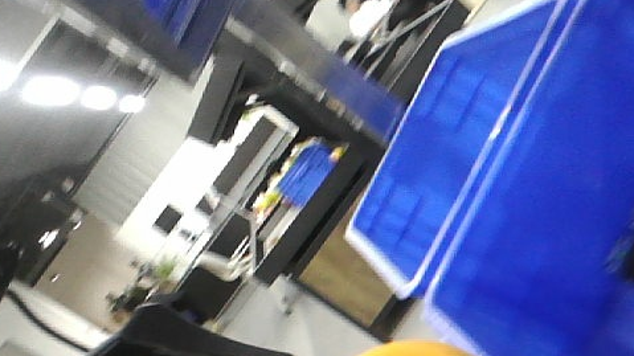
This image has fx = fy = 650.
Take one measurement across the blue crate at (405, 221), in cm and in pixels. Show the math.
Actual span ≈ 33.3 cm
Edges: (378, 272), (517, 8)
Span in pixels = sqrt((517 - 378)^2 + (272 - 8)^2) = 298 px
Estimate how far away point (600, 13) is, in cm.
55.5
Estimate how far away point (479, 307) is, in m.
0.57
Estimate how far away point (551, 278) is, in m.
0.58
